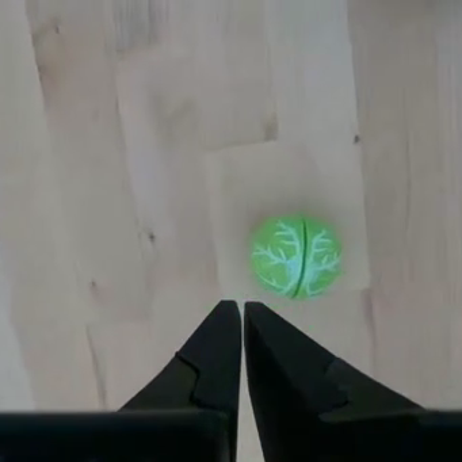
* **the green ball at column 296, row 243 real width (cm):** 5
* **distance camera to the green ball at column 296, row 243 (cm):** 23
